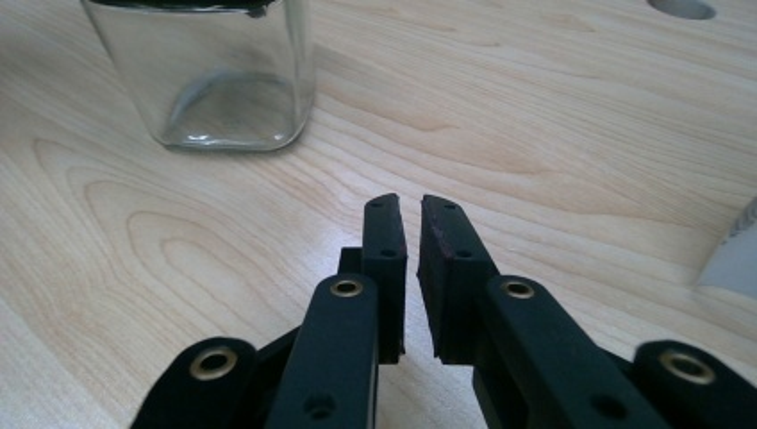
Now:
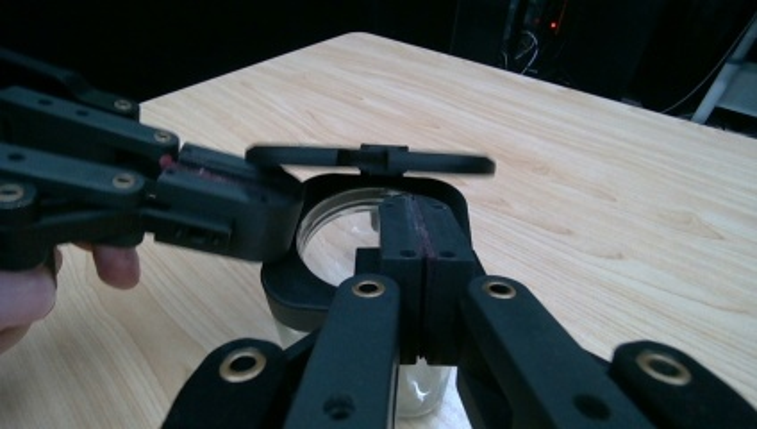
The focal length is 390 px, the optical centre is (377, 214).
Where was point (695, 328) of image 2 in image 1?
[552, 88]
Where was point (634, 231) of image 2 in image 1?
[515, 28]
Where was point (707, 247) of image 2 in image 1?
[578, 37]
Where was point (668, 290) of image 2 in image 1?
[535, 65]
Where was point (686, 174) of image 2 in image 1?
out of view
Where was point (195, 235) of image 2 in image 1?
moved
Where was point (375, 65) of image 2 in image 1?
out of view
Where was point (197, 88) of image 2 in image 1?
out of view
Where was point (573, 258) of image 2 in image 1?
[452, 47]
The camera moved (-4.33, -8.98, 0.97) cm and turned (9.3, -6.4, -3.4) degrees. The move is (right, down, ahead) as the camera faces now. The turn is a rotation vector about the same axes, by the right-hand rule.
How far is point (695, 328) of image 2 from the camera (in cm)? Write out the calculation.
Match in image 1: (552, 88)
Lens distortion: small
Without the rotation = (552, 88) rotated by (-9.3, 6.4, 3.4) degrees = (605, 162)
Shift in y = 162 - 328 = -166 px
Pixels from centre = 162 - 214 = -52 px
Depth = (focal length · move down - pixels from centre · move ahead) / shift = (390 · (-8.98) - (-52) · 0.97) / (-166) = (-3502.2 - (-50.44)) / (-166) = -3451.76 / (-166) = 20.8 cm
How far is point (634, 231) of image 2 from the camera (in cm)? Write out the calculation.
Match in image 1: (515, 28)
Lens distortion: small
Without the rotation = (515, 28) rotated by (-9.3, 6.4, 3.4) degrees = (565, 103)
Shift in y = 103 - 231 = -128 px
Pixels from centre = 103 - 214 = -111 px
Depth = (focal length · move down - pixels from centre · move ahead) / shift = (390 · (-8.98) - (-111) · 0.97) / (-128) = (-3502.2 - (-107.67)) / (-128) = -3394.53 / (-128) = 26.5 cm
